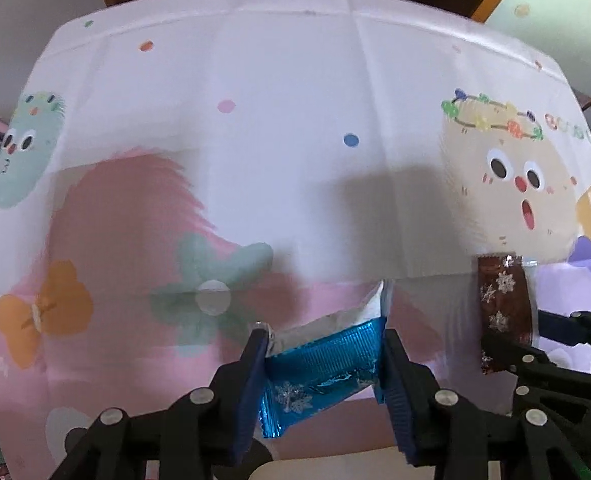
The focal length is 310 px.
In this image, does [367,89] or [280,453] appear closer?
[280,453]

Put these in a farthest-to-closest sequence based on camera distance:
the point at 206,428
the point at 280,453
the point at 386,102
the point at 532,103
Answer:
the point at 532,103 > the point at 386,102 > the point at 280,453 > the point at 206,428

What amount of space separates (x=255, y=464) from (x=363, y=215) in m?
0.170

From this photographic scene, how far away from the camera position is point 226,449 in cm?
6.1

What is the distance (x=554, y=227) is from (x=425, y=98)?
166 millimetres

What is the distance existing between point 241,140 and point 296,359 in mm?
152

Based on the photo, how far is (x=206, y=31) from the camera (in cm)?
22.5

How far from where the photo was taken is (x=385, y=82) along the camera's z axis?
0.224 metres

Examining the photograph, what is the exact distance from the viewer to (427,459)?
5.7 cm

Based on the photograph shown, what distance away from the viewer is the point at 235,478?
5.71 inches

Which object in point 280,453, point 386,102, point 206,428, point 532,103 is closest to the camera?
point 206,428

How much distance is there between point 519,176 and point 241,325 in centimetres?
25.5

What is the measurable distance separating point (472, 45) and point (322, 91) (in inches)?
8.13

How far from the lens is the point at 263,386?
9.5cm

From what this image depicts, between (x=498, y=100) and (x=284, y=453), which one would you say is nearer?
(x=284, y=453)

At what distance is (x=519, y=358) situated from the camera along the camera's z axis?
120 mm

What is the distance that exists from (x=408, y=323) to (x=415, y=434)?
12.7 centimetres

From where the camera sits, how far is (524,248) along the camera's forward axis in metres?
0.202

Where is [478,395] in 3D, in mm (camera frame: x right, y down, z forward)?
(129, 110, 174)

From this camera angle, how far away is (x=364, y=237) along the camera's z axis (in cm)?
19.2

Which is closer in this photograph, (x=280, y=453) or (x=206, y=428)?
(x=206, y=428)

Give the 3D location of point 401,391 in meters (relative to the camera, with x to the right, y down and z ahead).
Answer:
(0.030, 0.043, 0.078)

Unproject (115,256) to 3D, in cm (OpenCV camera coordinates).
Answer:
(-11.7, 0.9, 17.7)
